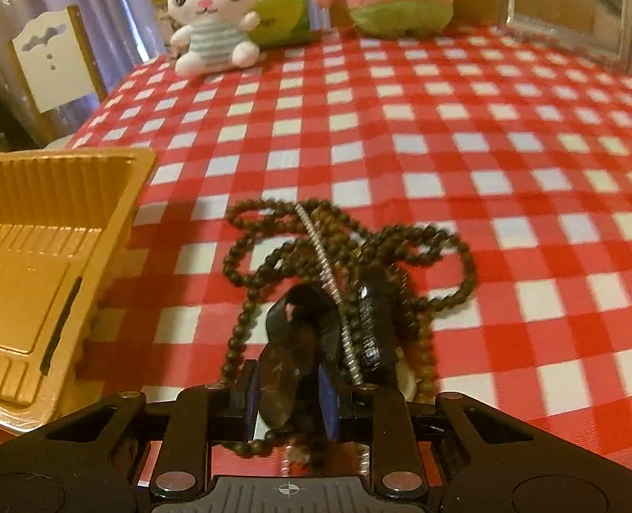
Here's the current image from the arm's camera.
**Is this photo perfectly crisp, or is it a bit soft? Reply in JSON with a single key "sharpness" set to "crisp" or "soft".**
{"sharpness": "soft"}

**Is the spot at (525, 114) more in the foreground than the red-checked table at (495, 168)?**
nope

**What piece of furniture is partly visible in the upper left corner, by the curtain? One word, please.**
Chair

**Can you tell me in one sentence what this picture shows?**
A black gripper reaches toward a tangle of dark beaded strands on a table with a red-and-white checked cloth, with a yellow plastic container to the left and plush toys in the background.

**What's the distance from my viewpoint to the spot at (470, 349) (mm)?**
189

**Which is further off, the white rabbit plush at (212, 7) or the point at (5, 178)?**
white rabbit plush

